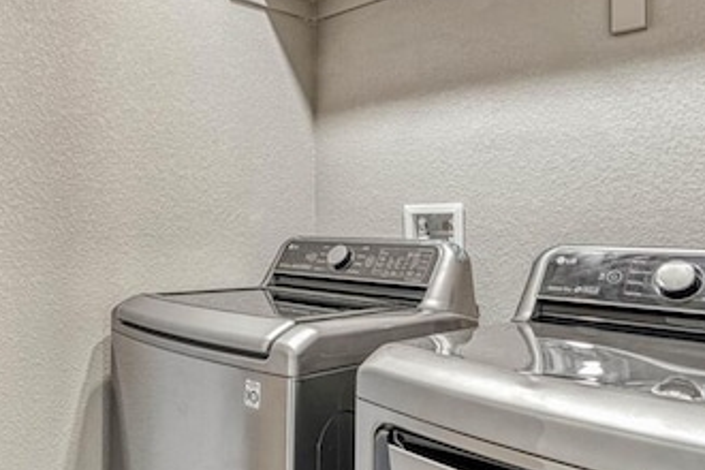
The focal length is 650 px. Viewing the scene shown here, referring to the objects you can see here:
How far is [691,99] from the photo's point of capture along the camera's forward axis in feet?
4.49

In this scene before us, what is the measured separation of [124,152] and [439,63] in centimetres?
87

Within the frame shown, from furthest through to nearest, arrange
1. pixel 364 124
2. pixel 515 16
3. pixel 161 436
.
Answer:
pixel 364 124 → pixel 515 16 → pixel 161 436

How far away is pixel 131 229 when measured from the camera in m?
1.59

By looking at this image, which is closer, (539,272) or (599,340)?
(599,340)

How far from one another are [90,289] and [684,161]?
4.40 ft

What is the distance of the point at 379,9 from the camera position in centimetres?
191

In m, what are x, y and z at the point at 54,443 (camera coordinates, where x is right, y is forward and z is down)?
(-0.70, 1.46, 0.49)

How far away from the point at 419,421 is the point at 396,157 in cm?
113

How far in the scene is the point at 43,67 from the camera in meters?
1.44

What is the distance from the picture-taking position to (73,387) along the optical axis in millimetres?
1490

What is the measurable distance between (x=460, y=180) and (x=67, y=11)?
1.06 m

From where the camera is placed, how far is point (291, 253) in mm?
1772

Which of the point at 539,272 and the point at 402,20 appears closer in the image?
the point at 539,272

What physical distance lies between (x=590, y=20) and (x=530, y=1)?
0.52 ft

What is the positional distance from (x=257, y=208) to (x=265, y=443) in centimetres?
96

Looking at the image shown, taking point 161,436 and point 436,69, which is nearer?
point 161,436

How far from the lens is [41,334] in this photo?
4.71 feet

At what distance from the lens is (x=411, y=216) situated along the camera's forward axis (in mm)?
1814

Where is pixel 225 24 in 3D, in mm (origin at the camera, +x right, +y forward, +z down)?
(-367, 1809, -601)

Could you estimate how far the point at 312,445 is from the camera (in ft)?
3.40

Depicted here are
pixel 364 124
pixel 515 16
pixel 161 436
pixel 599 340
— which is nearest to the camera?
pixel 599 340

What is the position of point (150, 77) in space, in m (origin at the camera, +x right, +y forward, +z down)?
(-0.53, 1.63, -0.41)
